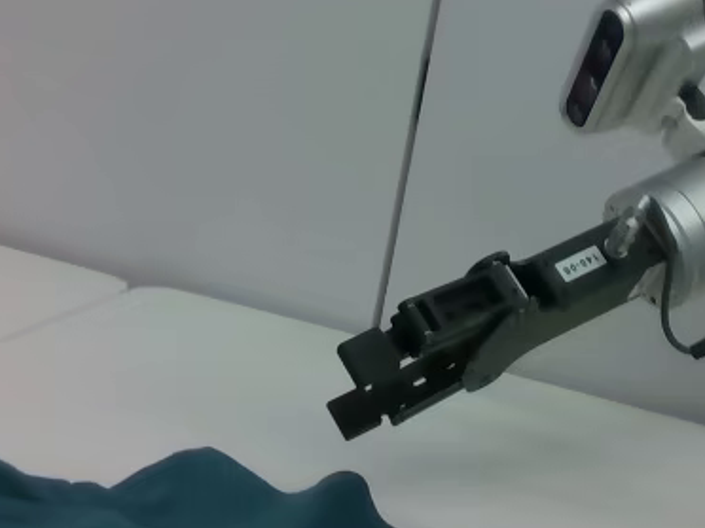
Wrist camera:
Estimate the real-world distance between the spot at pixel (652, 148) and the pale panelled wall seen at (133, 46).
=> About 37.9 cm
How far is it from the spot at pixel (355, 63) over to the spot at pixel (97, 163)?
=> About 21.9 cm
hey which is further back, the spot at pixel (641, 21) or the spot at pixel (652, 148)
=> The spot at pixel (652, 148)
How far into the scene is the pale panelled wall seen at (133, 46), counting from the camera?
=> About 85.1 cm
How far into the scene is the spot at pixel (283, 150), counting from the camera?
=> About 83.6 cm
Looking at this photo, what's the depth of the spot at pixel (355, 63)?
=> About 80.7 cm
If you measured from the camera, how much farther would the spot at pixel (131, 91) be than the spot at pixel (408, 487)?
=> About 26.6 cm
